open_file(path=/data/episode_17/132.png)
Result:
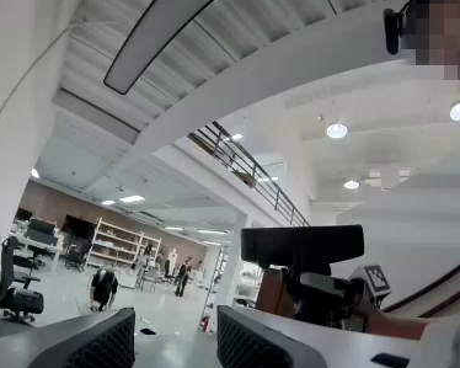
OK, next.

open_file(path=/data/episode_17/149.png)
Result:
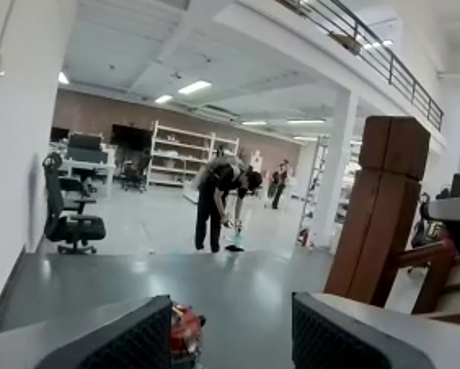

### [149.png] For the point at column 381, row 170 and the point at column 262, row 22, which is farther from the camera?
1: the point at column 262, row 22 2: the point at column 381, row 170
1: the point at column 262, row 22

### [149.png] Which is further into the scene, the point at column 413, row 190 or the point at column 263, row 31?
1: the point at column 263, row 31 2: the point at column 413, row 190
1: the point at column 263, row 31

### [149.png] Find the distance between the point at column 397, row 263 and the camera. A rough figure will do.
2 feet

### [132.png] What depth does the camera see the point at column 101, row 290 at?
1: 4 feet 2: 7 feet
2: 7 feet

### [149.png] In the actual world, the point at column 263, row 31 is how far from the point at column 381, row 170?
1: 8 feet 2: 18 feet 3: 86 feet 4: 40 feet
1: 8 feet

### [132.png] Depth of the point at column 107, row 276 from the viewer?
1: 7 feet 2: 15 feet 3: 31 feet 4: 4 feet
1: 7 feet

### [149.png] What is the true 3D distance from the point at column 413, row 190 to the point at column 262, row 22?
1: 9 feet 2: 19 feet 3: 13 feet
1: 9 feet

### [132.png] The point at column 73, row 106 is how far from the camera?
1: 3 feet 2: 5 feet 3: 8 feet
2: 5 feet

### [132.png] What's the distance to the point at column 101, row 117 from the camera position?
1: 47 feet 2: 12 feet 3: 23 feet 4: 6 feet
4: 6 feet

